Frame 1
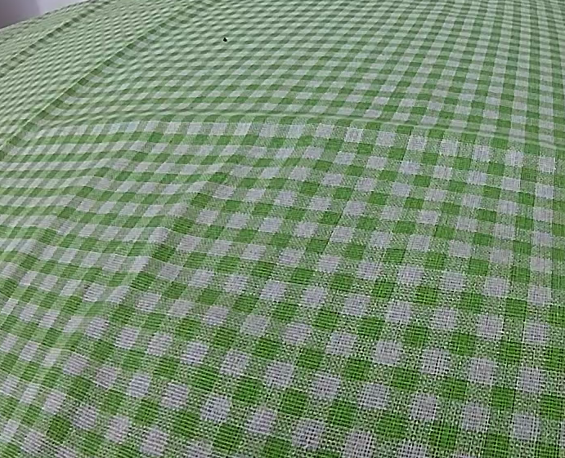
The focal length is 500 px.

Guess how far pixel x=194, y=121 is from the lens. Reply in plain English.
Its depth is about 25.9 cm.
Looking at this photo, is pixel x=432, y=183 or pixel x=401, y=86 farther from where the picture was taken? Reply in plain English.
Pixel x=401, y=86 is deeper.
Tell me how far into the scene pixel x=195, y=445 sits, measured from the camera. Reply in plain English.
Looks like 12.5 cm.
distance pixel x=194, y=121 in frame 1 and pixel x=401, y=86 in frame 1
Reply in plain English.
Roughly 10.8 cm.
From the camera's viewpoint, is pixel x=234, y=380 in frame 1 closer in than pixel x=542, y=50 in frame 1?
yes
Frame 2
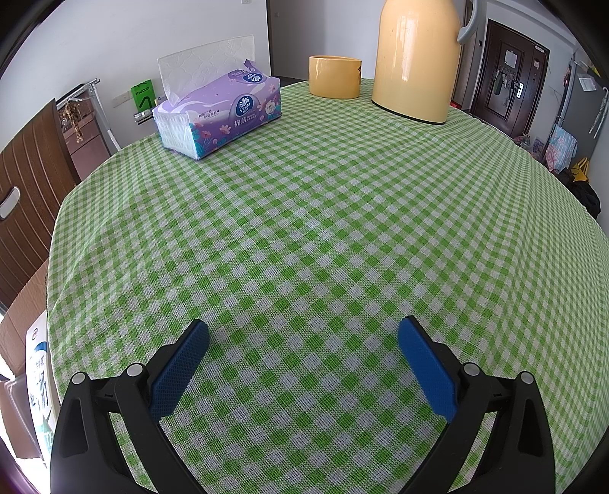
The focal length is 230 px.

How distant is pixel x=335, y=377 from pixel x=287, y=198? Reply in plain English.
It comes to 12.7 cm.
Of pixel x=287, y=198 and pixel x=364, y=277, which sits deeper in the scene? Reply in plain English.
Farther: pixel x=287, y=198
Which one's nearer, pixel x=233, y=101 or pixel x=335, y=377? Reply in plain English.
Pixel x=335, y=377 is the nearer one.
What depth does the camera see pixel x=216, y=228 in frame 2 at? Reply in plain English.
It's roughly 15.6 cm from the lens.
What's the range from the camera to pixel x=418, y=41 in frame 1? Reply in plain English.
About 30.1 cm from the camera.
